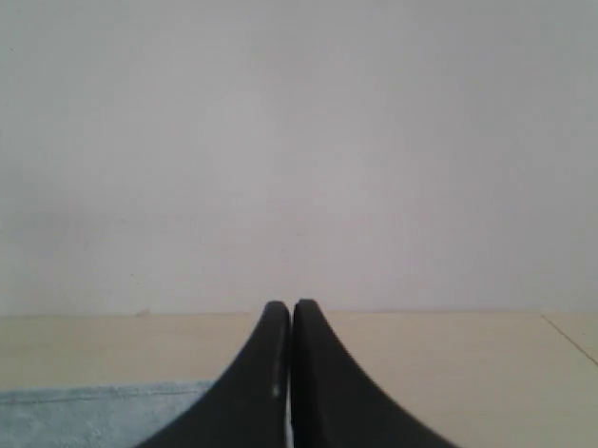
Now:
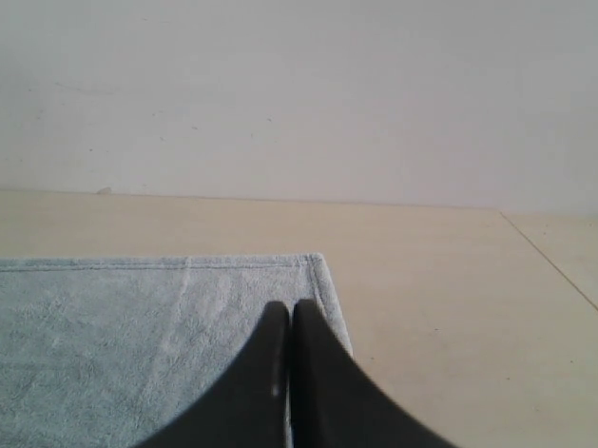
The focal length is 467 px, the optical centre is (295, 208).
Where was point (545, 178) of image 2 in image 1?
[579, 276]
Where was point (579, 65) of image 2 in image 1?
[592, 166]
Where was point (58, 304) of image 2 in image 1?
[98, 435]
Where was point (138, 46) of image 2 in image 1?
[177, 178]
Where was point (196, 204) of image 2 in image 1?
[230, 320]
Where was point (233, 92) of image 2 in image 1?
[263, 212]
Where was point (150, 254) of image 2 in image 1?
[187, 377]
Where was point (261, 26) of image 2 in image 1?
[286, 153]
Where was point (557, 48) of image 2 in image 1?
[568, 153]
